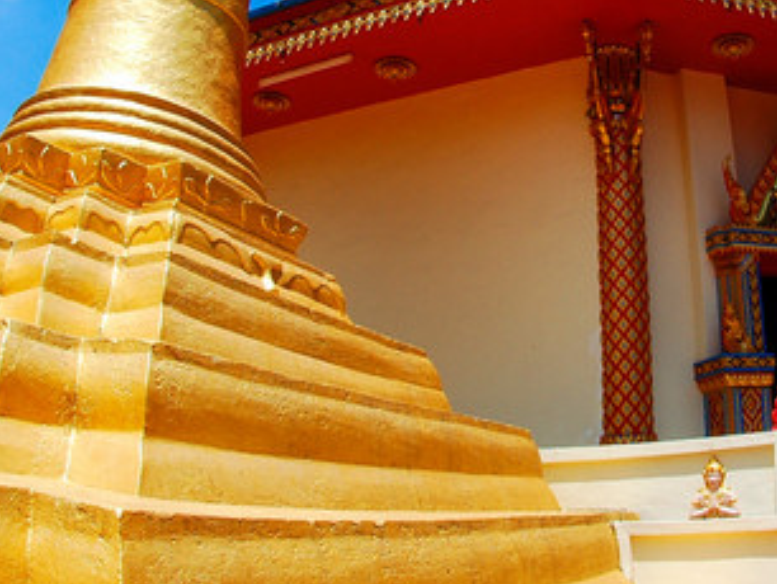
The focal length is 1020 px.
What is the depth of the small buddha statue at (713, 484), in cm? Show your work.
Edge pixels: (714, 456), (714, 519)
Actual span ≈ 30.1 cm
Span in the image = 519 - 456 = 63 px
Distance = focal length · actual span / span in the image = 1020 · 30.1 / 63 = 487.3 cm
